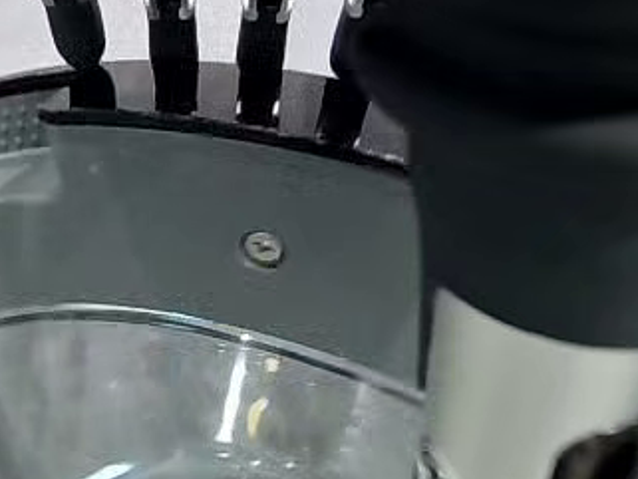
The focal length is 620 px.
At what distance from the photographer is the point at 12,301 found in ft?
0.518

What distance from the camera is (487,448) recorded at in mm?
88

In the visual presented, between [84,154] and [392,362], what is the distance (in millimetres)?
82

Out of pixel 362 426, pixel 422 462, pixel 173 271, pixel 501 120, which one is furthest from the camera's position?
pixel 362 426

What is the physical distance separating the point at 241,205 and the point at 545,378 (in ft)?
0.211

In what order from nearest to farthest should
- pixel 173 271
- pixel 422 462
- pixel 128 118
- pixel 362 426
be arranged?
pixel 422 462, pixel 128 118, pixel 173 271, pixel 362 426

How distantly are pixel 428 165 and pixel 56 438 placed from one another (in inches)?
6.79

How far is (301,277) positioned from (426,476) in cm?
4.6

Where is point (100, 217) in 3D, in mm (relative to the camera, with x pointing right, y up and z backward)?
(-49, 5, -135)

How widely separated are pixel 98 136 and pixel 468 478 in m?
0.090

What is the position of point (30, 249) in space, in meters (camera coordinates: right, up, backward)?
(-0.070, -0.003, -0.145)

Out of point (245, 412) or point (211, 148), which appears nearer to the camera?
point (211, 148)

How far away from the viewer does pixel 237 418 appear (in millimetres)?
190

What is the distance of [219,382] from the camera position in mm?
176

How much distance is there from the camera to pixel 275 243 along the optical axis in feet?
0.416

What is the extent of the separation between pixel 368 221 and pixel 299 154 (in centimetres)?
1.8

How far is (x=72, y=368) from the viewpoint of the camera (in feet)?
0.582

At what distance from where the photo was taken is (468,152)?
0.066m

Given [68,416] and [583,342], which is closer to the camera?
[583,342]

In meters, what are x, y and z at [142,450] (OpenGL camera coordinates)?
(-0.057, -0.068, -0.200)

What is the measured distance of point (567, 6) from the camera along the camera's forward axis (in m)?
0.054

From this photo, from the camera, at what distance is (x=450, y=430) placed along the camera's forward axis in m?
0.093

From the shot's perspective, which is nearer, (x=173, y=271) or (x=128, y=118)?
(x=128, y=118)
